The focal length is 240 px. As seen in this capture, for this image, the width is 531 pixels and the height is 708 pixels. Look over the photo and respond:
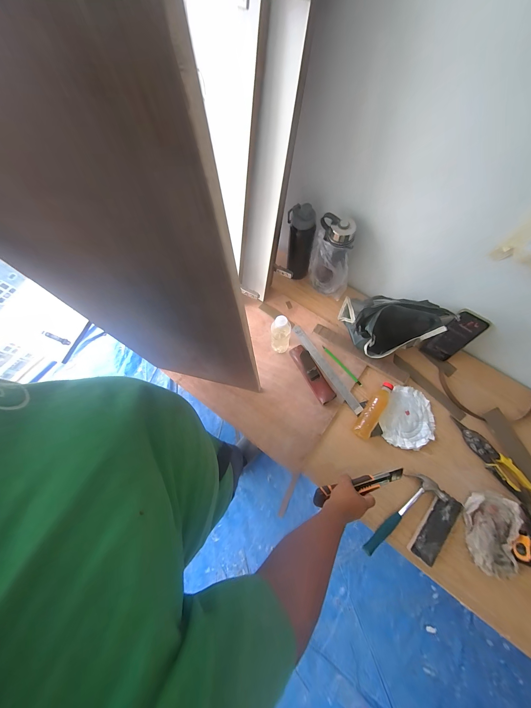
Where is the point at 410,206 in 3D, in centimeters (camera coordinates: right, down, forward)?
(36.4, -37.1, 61.4)

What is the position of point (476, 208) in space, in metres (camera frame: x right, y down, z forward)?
(0.488, -0.337, 0.564)

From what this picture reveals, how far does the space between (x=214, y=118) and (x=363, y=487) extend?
88.6 centimetres

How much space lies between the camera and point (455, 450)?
26.95 inches

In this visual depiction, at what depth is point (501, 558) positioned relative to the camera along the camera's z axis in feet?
1.971

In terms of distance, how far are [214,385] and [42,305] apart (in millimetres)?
566

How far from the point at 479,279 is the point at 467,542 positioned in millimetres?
664

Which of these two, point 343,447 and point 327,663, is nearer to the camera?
point 343,447

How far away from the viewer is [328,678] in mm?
966

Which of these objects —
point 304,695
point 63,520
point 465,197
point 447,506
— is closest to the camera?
point 63,520

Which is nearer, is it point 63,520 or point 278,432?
point 63,520

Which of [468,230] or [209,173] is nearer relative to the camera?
[209,173]

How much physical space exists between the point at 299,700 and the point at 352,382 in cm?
129.9

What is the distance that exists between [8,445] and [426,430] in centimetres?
84.1

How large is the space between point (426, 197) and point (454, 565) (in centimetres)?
90.9

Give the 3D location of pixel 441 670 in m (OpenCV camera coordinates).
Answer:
(0.716, 1.284, 0.988)

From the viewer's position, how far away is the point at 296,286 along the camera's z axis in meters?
0.887

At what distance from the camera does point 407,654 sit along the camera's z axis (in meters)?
1.007

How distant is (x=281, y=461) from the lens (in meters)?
0.687

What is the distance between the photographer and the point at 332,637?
0.994 meters

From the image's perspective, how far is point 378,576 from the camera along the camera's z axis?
1.079 meters

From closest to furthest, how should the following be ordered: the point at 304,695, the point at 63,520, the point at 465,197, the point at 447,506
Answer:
the point at 63,520
the point at 465,197
the point at 447,506
the point at 304,695

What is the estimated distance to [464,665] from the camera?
0.989m
